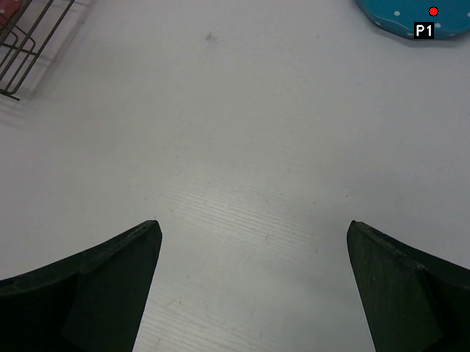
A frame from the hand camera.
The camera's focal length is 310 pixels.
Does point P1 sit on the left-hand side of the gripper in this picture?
no

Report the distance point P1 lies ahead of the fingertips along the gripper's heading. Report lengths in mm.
329 mm

